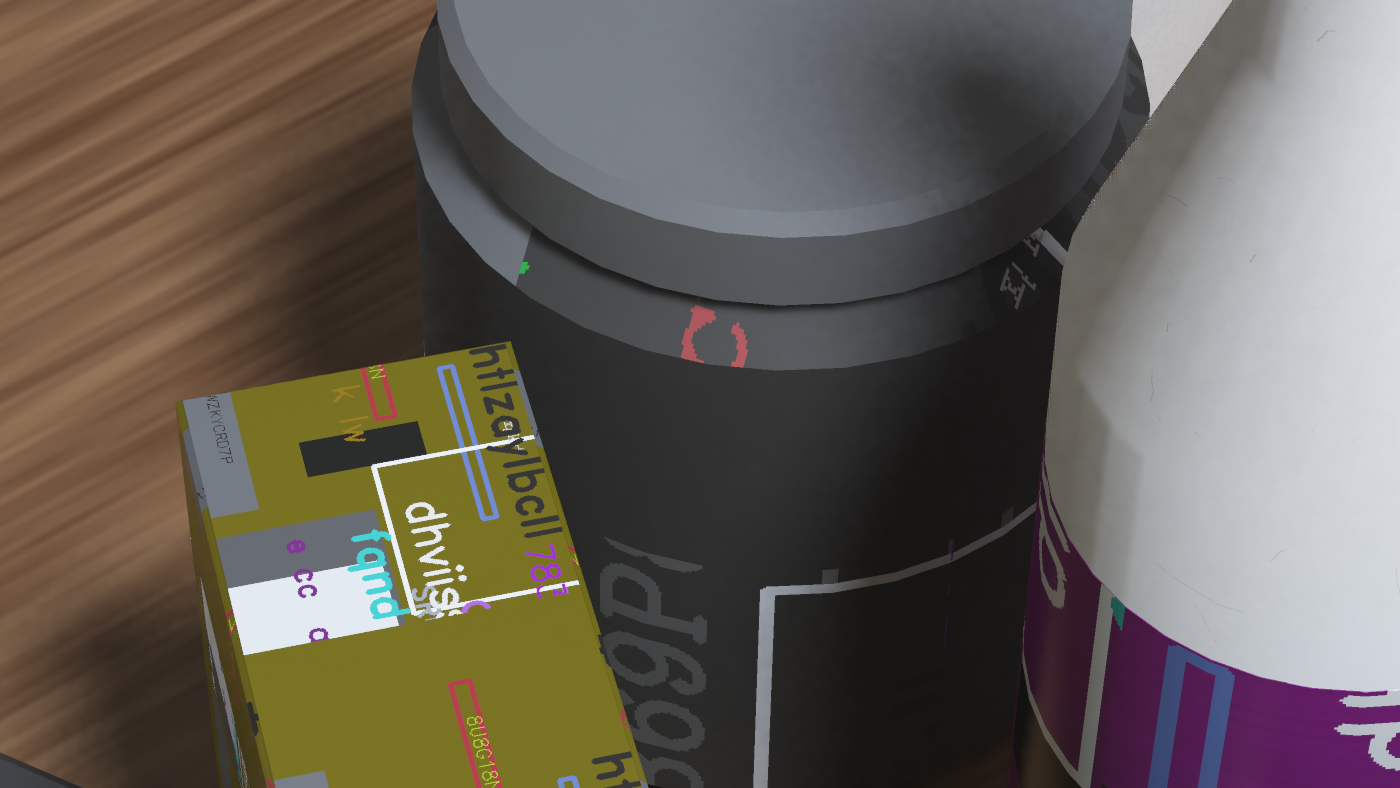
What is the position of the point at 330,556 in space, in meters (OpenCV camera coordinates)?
(-0.040, 0.018, 0.480)

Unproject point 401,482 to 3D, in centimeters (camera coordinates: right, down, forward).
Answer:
(-3.3, 1.0, 48.7)

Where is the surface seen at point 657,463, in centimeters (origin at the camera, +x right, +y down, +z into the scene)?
(-0.5, 0.8, 51.8)

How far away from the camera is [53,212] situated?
639mm

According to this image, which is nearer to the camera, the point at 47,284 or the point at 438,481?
the point at 438,481

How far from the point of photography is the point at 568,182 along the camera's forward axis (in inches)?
19.56

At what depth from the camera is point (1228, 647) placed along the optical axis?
17.26 inches

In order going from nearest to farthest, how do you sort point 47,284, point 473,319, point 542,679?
point 542,679 < point 473,319 < point 47,284

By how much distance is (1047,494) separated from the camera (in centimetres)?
45.7

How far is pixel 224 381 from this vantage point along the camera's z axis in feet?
2.028

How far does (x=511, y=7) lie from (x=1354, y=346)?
13.6 cm

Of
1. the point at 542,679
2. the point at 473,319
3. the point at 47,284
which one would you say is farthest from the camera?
the point at 47,284

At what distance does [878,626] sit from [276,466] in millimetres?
88

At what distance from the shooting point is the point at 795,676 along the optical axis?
21.44 inches

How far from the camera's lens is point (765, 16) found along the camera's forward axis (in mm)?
512

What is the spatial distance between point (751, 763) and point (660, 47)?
10.0 centimetres

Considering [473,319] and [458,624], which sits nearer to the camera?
[458,624]

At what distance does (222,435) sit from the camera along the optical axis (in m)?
0.491

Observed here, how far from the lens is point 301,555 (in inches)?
18.89

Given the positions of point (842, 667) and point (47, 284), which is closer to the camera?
point (842, 667)

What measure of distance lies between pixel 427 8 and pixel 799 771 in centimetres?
16.1

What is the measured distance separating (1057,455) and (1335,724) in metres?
0.039

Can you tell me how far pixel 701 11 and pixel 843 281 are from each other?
38 mm
